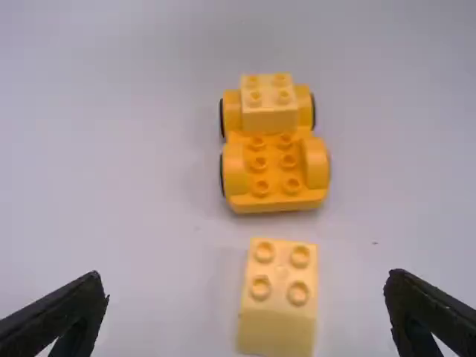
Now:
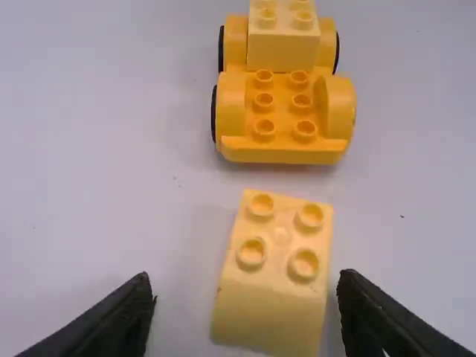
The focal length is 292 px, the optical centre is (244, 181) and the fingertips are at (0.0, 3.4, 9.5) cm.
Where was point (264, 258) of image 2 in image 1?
[269, 290]
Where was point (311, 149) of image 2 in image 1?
[298, 200]
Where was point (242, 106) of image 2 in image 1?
[243, 171]
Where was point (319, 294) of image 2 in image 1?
[311, 313]
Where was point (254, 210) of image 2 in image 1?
[259, 255]
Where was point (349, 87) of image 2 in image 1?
[323, 147]
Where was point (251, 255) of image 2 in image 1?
[260, 288]
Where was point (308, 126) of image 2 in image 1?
[294, 182]
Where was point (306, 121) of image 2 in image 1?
[292, 178]
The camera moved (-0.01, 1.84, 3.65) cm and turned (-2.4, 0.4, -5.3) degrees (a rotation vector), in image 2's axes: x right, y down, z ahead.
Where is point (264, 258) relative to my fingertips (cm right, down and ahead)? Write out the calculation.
Match in image 1: (269, 290)
Lens distortion: small
With the camera's turn undone = (269, 290) rotated by (2.4, -0.4, 5.3) degrees = (257, 278)
Shift in y = 278 − 258 = 20 px
Pixels from centre = 278 − 181 = 97 px
Depth = (focal length × move down − pixels from centre × move ahead) ÷ shift = (292 × 1.84 − 97 × 3.65) ÷ 20 = (537.28 − 354.05) ÷ 20 = 183.23 ÷ 20 = 9.2 cm
Right of the camera = (x − centre x) × depth ÷ focal length = (264 − 244) × 9.2 ÷ 292 = 0.6 cm
Down from the camera = (y − centre y) × depth ÷ focal length = (258 − 181) × 9.2 ÷ 292 = 2.4 cm
Offset = (right, down, depth) − fingertips = (0.6, 2.4, 9.2) − (0.0, 3.4, 9.5) = (0.6, -1.0, -0.3) cm
Between the fingers? maybe
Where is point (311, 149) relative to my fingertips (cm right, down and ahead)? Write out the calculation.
Match in image 1: (298, 200)
Lens distortion: small
With the camera's turn undone = (298, 200) rotated by (2.4, -0.4, 5.3) degrees = (294, 193)
Shift in y = 193 − 149 = 44 px
Pixels from centre = 193 − 181 = 12 px
Depth = (focal length × move down − pixels from centre × move ahead) ÷ shift = (292 × 1.84 − 12 × 3.65) ÷ 44 = (537.28 − 43.8) ÷ 44 = 493.48 ÷ 44 = 11.2 cm
Right of the camera = (x − centre x) × depth ÷ focal length = (311 − 244) × 11.2 ÷ 292 = 2.6 cm
Down from the camera = (y − centre y) × depth ÷ focal length = (149 − 181) × 11.2 ÷ 292 = -1.2 cm
Offset = (right, down, depth) − fingertips = (2.6, -1.2, 11.2) − (0.0, 3.4, 9.5) = (2.6, -4.6, 1.7) cm
Between the fingers? no
